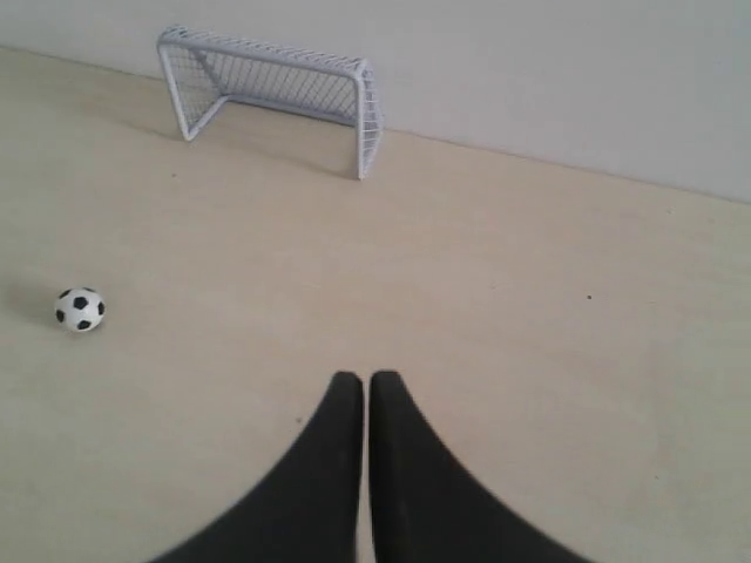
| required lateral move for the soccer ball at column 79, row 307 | left |
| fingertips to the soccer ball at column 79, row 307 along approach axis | 30.4 cm |
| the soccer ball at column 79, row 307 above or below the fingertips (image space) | above |
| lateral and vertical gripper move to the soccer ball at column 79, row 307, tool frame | 22.0 cm left and 12.0 cm down |
